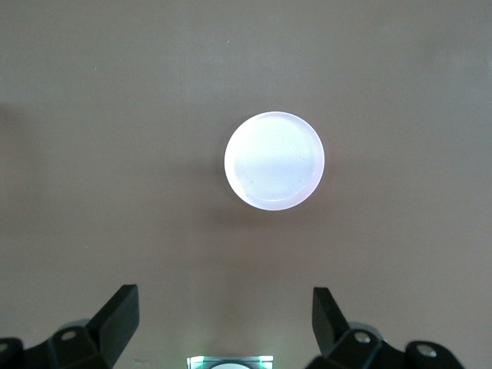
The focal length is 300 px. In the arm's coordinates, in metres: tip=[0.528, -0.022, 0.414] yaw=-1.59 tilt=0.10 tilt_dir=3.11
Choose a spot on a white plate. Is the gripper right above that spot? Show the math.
White plate: at (274, 161)
Spot straight below the gripper: (240, 170)
Gap right in the image: about 0.064 m
Gap up in the image: about 0.016 m
Image right, in the arm's axes = (cos(yaw), sin(yaw)) = (cos(-1.59), sin(-1.59)) = (-0.019, -1.000)
Image up, in the arm's axes = (-sin(yaw), cos(yaw)) = (1.000, -0.019)
Move = gap right * image right + gap up * image up = 0.064 * (-0.019, -1.000) + 0.016 * (1.000, -0.019) = (0.015, -0.064) m
Target = tip + move = (0.528, -0.022) + (0.015, -0.064) = (0.543, -0.086) m
Length of the move = sqrt(0.015^2 + (-0.064)^2) = 0.066 m
Lined up (within 0.02 m)? 0.066 >= 0.02, so no
